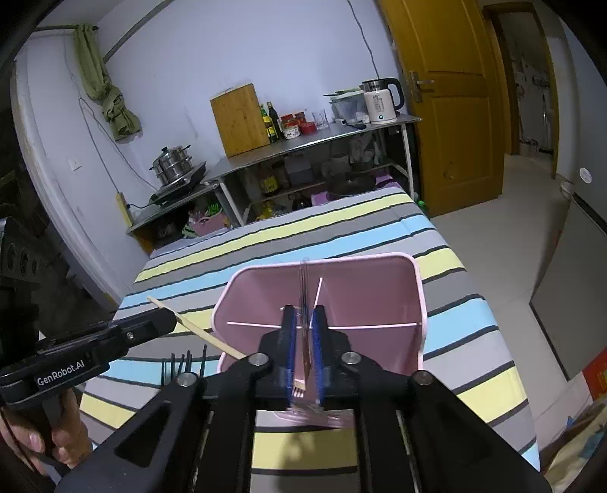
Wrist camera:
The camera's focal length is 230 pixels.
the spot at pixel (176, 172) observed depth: 119.1 centimeters
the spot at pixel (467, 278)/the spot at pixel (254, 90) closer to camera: the spot at pixel (467, 278)
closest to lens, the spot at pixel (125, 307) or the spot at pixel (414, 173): the spot at pixel (125, 307)
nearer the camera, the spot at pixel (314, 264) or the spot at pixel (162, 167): the spot at pixel (314, 264)
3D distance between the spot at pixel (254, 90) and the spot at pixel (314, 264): 145.5 centimeters
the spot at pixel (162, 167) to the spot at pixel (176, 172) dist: 10.2 centimeters
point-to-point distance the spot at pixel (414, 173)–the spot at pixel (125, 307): 155.4 centimeters
